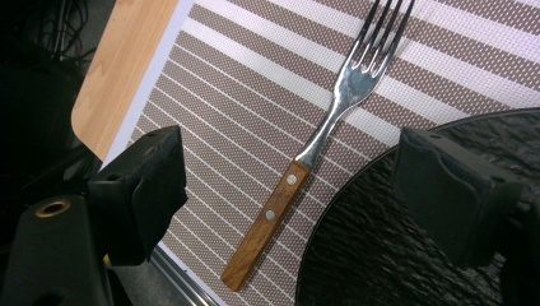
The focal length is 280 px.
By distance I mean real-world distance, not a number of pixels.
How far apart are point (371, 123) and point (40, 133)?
133.8cm

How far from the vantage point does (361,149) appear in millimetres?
163

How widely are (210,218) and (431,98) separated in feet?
0.531

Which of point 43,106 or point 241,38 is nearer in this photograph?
point 241,38

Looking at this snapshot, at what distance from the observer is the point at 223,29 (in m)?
0.203

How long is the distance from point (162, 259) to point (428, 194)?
0.679 ft

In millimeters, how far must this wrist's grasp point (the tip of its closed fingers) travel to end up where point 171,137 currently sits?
48

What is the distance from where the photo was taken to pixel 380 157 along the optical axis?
0.448 feet

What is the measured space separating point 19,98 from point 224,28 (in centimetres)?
122.7

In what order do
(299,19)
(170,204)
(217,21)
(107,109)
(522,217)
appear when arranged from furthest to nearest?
1. (107,109)
2. (217,21)
3. (299,19)
4. (170,204)
5. (522,217)

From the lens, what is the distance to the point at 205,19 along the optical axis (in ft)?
0.689

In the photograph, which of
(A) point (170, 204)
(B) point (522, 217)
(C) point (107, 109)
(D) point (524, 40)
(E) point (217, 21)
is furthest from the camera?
(C) point (107, 109)

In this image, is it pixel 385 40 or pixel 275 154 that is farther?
pixel 275 154

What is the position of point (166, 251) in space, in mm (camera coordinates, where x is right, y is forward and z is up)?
(-83, 220, -79)

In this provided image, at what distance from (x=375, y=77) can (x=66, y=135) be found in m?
1.380

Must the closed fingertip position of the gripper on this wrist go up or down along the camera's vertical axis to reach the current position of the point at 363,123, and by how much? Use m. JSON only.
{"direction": "up", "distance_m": 0.020}

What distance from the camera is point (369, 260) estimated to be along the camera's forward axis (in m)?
0.144

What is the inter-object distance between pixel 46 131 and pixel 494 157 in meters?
1.402

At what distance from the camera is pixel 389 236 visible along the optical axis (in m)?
0.141

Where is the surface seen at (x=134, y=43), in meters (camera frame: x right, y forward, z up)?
(-0.129, 0.260, 0.103)

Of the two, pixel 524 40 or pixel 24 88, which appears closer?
pixel 524 40

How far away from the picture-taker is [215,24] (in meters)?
0.206

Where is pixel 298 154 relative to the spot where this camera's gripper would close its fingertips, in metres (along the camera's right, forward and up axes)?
(0.008, 0.062, 0.001)

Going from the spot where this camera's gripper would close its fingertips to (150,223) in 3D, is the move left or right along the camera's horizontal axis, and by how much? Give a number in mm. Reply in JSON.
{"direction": "left", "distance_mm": 43}

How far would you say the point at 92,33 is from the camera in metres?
1.264

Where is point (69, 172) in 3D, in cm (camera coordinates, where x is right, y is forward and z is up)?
(-82.7, 113.0, -8.0)

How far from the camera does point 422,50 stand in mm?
151
